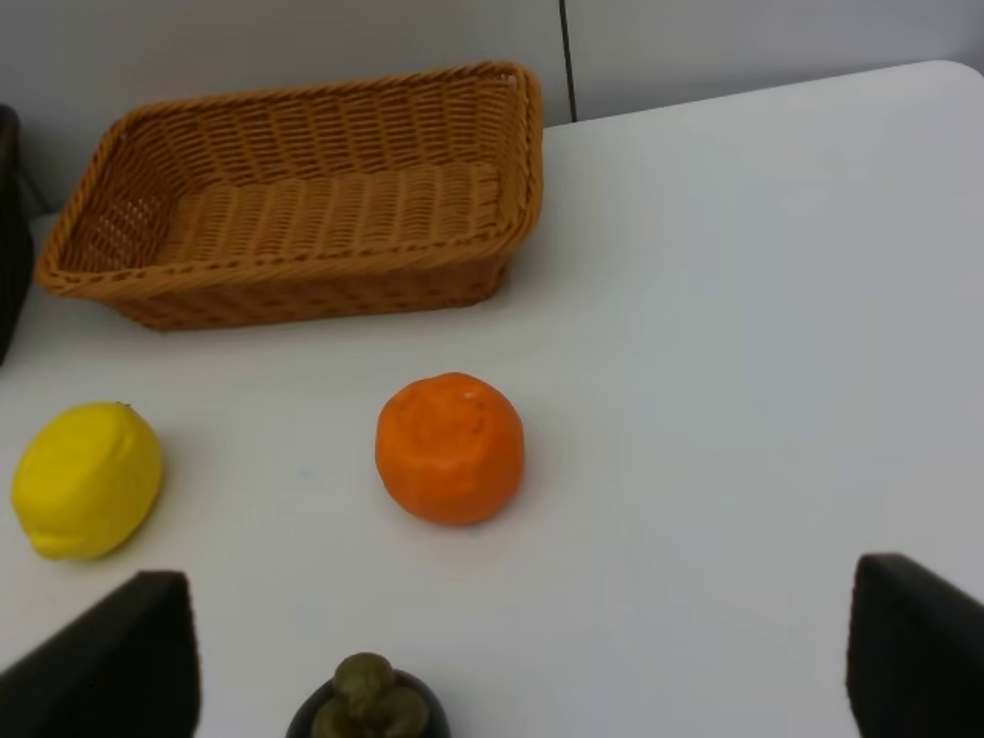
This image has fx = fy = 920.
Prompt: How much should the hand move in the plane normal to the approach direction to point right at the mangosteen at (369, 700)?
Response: Left: 4.7 centimeters, down: 16.2 centimeters.

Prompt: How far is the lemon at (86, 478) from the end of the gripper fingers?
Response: 37.2 centimeters.

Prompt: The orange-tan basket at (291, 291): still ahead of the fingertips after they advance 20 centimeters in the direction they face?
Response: Yes.

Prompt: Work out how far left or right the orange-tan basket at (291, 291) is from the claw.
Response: Left: 11.4 centimeters.

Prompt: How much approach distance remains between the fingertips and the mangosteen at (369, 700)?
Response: 16.7 centimeters.

